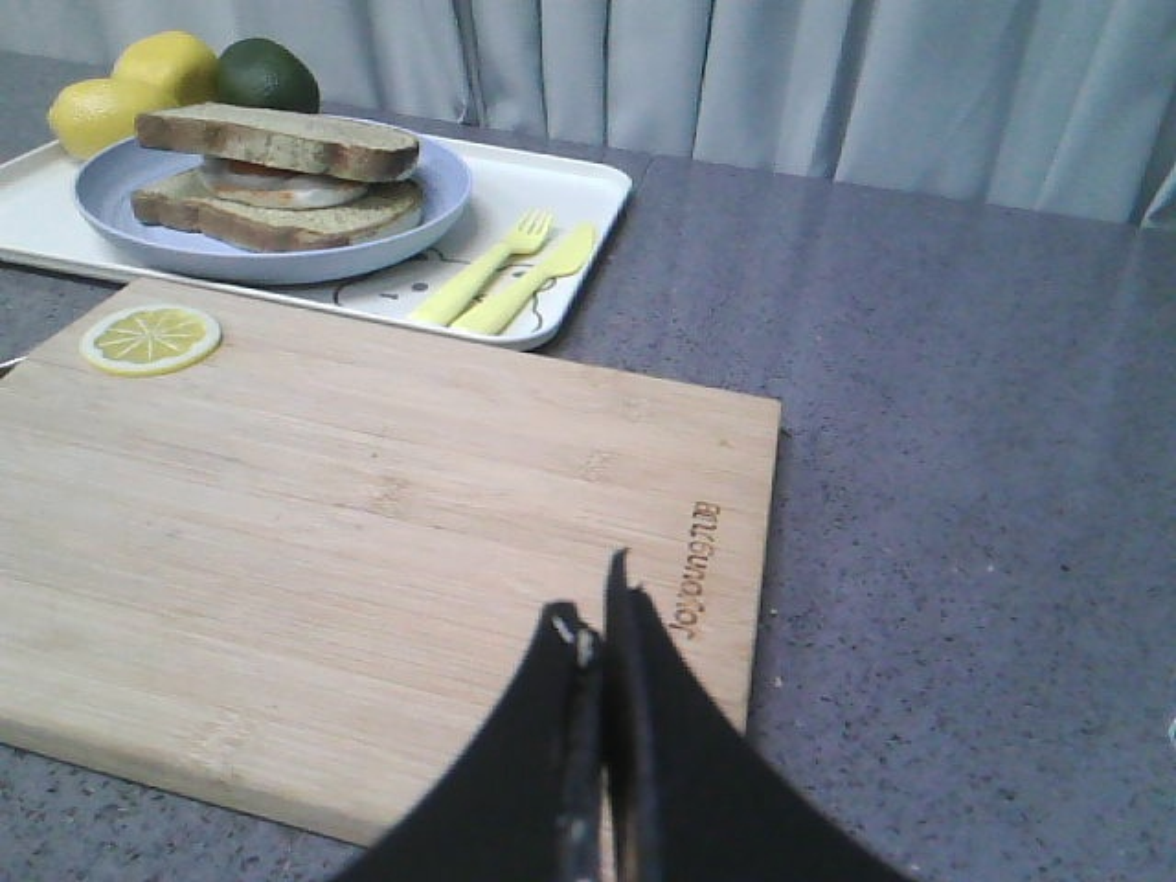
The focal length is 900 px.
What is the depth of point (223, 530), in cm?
32.4
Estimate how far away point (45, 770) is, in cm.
26.4
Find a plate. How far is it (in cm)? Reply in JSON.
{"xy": [124, 166], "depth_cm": 55.9}
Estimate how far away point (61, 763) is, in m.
0.266
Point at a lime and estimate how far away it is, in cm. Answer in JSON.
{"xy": [260, 72], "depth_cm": 62.7}
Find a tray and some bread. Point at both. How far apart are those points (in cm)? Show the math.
Tray: pixel (46, 234), depth ≈ 53.0 cm
Bread: pixel (344, 147), depth ≈ 50.5 cm
Offset across the image ≈ 18.4 cm
Depth offset = 53.0 − 50.5 = 2.5 cm
Distance = √(offset across the image² + depth offset²) = √(18.4² + 2.5²) = 18.6 cm
